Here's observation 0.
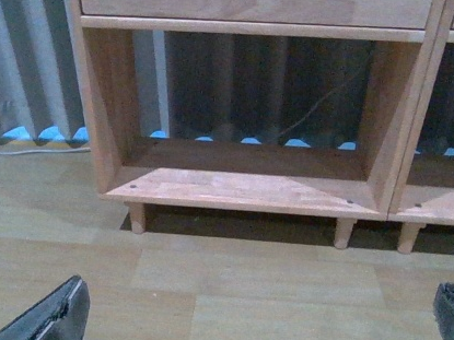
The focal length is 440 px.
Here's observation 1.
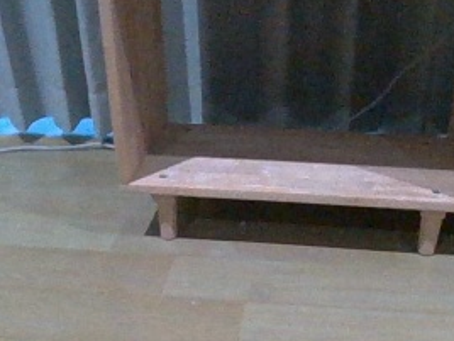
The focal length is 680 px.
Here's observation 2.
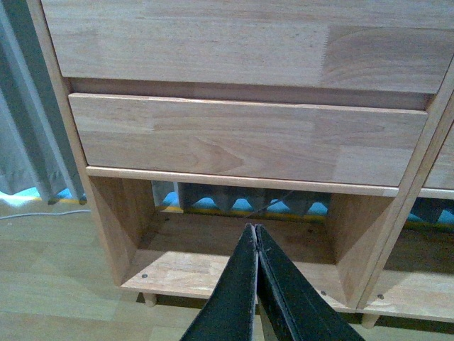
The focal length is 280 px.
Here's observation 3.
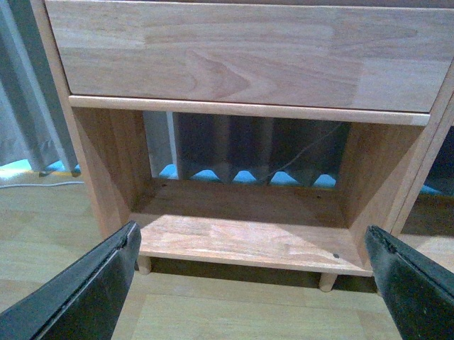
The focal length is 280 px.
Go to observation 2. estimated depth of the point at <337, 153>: 437 mm.
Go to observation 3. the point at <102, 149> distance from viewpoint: 534 mm.
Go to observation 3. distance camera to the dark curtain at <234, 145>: 860 mm.
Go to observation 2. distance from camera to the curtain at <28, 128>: 907 mm.
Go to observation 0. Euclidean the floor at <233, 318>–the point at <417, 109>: 488 mm.
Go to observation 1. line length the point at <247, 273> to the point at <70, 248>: 320 mm.
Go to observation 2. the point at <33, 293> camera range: 742 mm.
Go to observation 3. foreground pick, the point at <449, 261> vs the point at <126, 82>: The point at <126, 82>.
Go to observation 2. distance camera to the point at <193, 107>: 421 mm.
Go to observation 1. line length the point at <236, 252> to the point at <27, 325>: 361 mm.
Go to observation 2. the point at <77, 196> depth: 1001 mm.
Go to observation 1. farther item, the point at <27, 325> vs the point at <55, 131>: The point at <55, 131>.
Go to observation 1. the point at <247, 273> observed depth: 1093 mm.
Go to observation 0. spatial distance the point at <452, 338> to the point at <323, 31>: 670 mm.
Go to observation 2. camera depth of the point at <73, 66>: 407 mm.
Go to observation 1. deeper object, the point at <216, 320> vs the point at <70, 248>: The point at <70, 248>.
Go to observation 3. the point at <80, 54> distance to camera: 400 mm.
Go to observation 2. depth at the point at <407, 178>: 447 mm.
